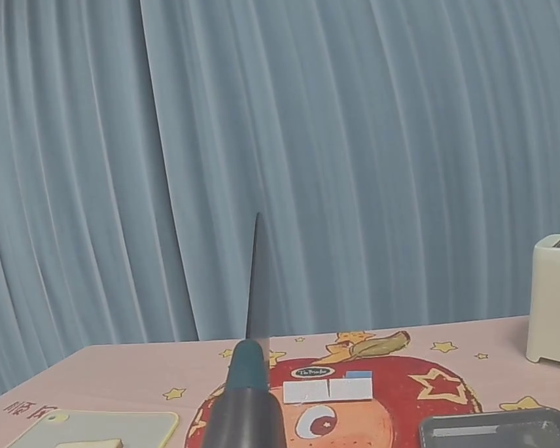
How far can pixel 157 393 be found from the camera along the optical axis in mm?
470

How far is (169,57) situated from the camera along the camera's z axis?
3.894ft

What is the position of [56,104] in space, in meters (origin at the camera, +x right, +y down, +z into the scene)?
(-0.970, -0.577, 1.331)

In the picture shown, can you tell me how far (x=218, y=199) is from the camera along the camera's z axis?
1.20 m

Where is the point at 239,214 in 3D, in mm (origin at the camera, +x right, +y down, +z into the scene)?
(-140, -35, 1176)

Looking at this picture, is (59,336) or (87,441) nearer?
(87,441)

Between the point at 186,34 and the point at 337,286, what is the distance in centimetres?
105.7

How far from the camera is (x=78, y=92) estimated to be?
130.6 cm

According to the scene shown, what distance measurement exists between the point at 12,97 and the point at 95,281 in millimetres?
1058

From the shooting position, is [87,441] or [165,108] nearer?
[87,441]

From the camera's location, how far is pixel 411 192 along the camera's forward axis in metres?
1.04

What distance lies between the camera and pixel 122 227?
127.6cm

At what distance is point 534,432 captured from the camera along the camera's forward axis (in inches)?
9.99

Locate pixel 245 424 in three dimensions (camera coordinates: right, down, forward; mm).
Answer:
(-7, 44, 65)

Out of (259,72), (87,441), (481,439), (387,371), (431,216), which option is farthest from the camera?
(259,72)

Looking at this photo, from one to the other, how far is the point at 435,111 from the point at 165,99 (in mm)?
896

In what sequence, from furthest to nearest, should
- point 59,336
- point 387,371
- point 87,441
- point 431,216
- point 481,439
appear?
1. point 59,336
2. point 431,216
3. point 387,371
4. point 87,441
5. point 481,439

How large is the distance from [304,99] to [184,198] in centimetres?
52.8

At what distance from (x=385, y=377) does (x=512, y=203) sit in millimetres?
860

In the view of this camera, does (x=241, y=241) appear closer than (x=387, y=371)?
No

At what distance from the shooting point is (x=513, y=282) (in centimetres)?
101.0

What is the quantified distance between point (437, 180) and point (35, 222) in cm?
172.5

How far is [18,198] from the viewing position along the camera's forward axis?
1.45 m
